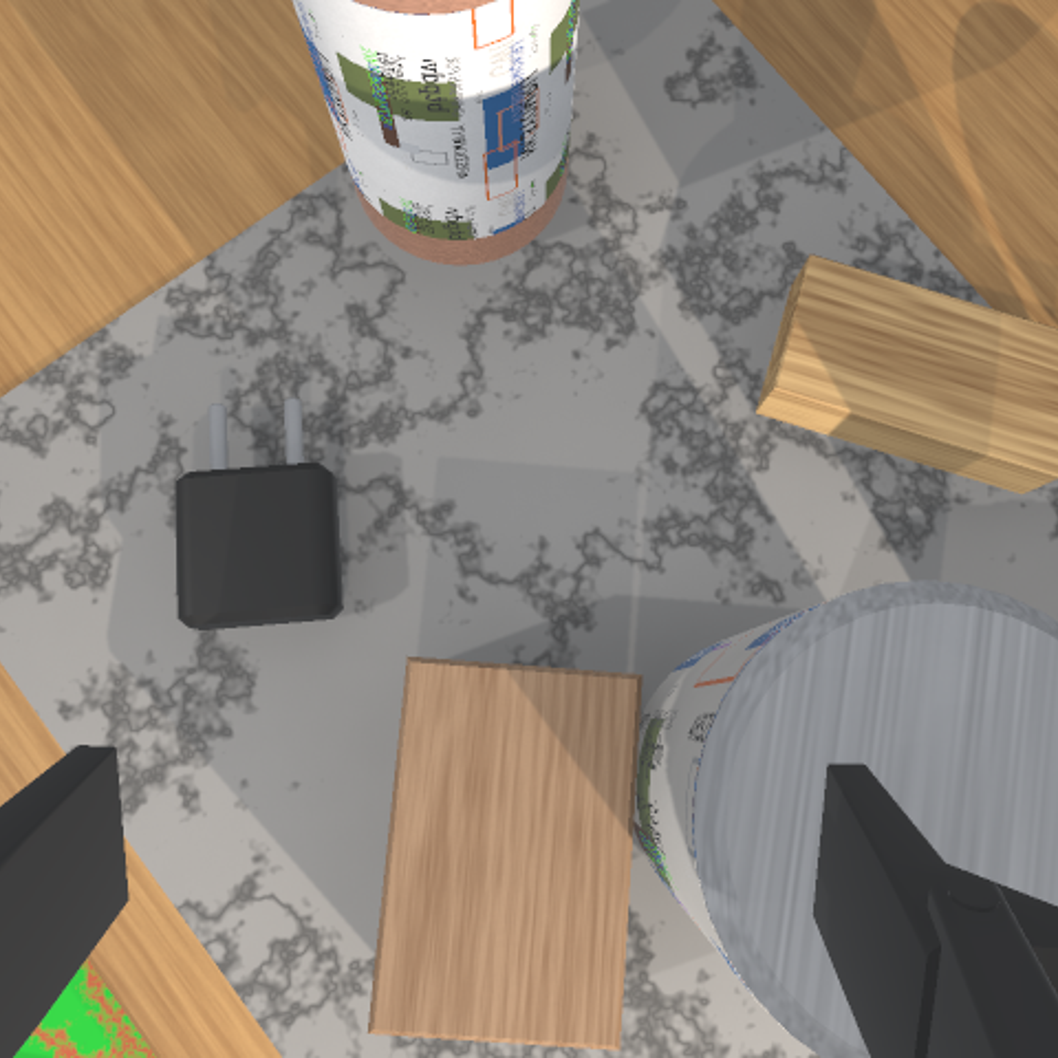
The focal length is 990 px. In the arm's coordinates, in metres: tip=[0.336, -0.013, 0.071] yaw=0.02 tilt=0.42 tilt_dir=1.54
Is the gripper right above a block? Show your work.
Block: at (508, 856)
Going straight down, the gripper lands at: (494, 789)
Offset right in the image ≈ 0.003 m
Offset up in the image ≈ -0.013 m
Image right, in the arm's axes = (cos(yaw), sin(yaw)) = (cos(0.02), sin(0.02)) = (1.000, 0.020)
Image up, in the arm's axes = (-sin(yaw), cos(yaw)) = (-0.020, 1.000)
Move = offset right × image right + offset up × image up = 0.003 × (1.000, 0.020) + (-0.013) × (-0.020, 1.000) = (0.003, -0.013) m
New position = tip + move = (0.336, -0.013) + (0.003, -0.013) = (0.339, -0.026) m
Length of the move = √(0.003² + (-0.013)²) = 0.013 m
Lined up (within 0.02 m)? 0.013 < 0.02, so yes
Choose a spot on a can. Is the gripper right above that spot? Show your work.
Can: at (940, 732)
Going straight down, the gripper lands at: (494, 789)
Offset right in the image ≈ 0.067 m
Offset up in the image ≈ 0.015 m
Image right, in the arm's axes = (cos(yaw), sin(yaw)) = (cos(0.02), sin(0.02)) = (1.000, 0.020)
Image up, in the arm's axes = (-sin(yaw), cos(yaw)) = (-0.020, 1.000)
Move = offset right × image right + offset up × image up = 0.067 × (1.000, 0.020) + 0.015 × (-0.020, 1.000) = (0.067, 0.016) m
New position = tip + move = (0.336, -0.013) + (0.067, 0.016) = (0.403, 0.003) m
Length of the move = √(0.067² + 0.016²) = 0.069 m
Lined up (within 0.02 m)? 0.069 ≥ 0.02, so no
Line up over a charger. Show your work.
Charger: at (256, 536)
Going straight down, the gripper lands at: (494, 789)
Offset right in the image ≈ -0.061 m
Offset up in the image ≈ 0.056 m
Image right, in the arm's axes = (cos(yaw), sin(yaw)) = (cos(0.02), sin(0.02)) = (1.000, 0.020)
Image up, in the arm's axes = (-sin(yaw), cos(yaw)) = (-0.020, 1.000)
Move = offset right × image right + offset up × image up = -0.061 × (1.000, 0.020) + 0.056 × (-0.020, 1.000) = (-0.062, 0.055) m
New position = tip + move = (0.336, -0.013) + (-0.062, 0.055) = (0.274, 0.042) m
Length of the move = √((-0.062)² + 0.055²) = 0.083 m
Lined up before moving (within 0.02 m)? 0.083 ≥ 0.02, so no
